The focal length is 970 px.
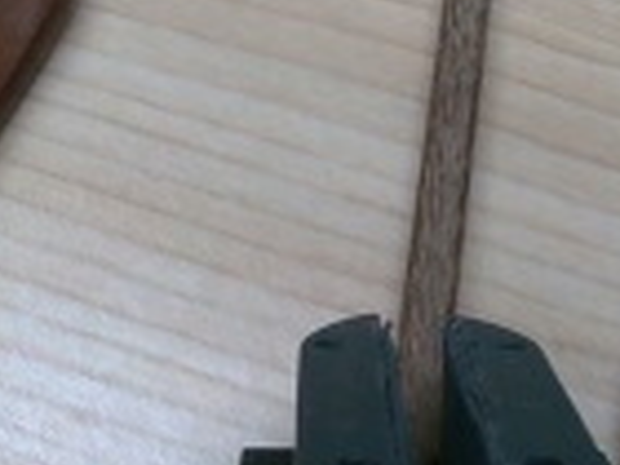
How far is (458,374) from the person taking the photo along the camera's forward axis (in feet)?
0.29

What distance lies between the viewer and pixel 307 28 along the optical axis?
0.15m

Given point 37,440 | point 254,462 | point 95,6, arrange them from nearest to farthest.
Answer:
point 254,462
point 37,440
point 95,6

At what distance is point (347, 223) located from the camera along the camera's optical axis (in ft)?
0.43

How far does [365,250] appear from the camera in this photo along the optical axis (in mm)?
130

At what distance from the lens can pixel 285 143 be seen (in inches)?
5.47

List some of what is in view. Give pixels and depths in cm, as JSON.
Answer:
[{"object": "single wooden chopstick", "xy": [449, 90], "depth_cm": 14.0}]

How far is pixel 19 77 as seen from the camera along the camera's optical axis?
0.14 meters

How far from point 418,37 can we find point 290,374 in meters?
0.06

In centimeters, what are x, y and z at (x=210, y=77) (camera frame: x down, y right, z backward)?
(-2.2, -1.5, -14.5)

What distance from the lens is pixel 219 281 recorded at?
0.13m

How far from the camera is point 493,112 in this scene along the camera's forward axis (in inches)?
5.62

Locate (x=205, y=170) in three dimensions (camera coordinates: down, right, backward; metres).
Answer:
(-0.008, -0.014, -0.137)

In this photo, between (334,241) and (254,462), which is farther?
(334,241)

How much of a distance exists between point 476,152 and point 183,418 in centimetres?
5.6

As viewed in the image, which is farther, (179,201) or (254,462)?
(179,201)

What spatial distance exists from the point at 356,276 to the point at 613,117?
0.05m

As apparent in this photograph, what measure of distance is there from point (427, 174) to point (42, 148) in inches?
2.13
